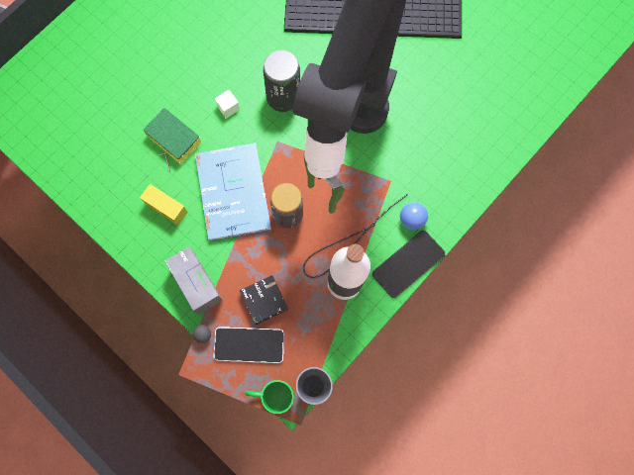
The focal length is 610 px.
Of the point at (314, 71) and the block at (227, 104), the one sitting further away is the block at (227, 104).
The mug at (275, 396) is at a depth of 4.2ft.
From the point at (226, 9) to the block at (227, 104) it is 0.9ft.
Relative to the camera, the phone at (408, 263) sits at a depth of 4.5ft.
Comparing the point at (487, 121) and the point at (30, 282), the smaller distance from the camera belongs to the point at (487, 121).
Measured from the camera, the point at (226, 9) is 5.0ft away.
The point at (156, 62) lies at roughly 4.9ft from the camera.
